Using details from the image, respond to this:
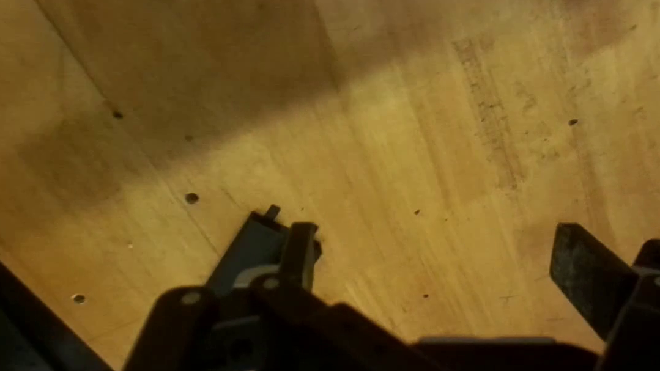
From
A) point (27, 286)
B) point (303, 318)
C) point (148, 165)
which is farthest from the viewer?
point (27, 286)

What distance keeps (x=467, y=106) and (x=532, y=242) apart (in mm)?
152

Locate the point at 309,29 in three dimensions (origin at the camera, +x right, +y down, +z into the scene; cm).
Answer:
(-1.4, -10.4, 29.6)

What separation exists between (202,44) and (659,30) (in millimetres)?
329

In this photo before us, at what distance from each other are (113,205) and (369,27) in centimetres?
22.5

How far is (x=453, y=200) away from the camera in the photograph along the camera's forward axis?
37.0 centimetres

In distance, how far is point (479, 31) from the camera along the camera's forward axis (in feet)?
1.011

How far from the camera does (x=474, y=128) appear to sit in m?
0.341

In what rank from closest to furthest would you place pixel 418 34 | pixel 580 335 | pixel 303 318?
pixel 303 318 → pixel 418 34 → pixel 580 335

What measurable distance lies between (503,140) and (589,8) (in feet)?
0.359

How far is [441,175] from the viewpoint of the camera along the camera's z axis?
0.357 meters

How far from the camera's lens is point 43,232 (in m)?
0.340

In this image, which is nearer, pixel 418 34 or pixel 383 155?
pixel 418 34

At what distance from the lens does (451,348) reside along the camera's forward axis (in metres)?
0.094

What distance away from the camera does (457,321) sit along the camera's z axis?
0.434 metres

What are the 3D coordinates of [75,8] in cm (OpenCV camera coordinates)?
(-15.4, -10.7, 27.8)

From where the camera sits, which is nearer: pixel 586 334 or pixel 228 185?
pixel 228 185

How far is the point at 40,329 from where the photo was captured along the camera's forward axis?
0.471 metres

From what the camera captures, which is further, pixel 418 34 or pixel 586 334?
pixel 586 334

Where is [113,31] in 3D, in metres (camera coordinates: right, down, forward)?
(-0.135, -0.096, 0.285)

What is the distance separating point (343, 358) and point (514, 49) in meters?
0.297

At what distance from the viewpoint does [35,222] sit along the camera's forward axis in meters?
0.336

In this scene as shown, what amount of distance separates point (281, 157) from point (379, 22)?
0.391 ft
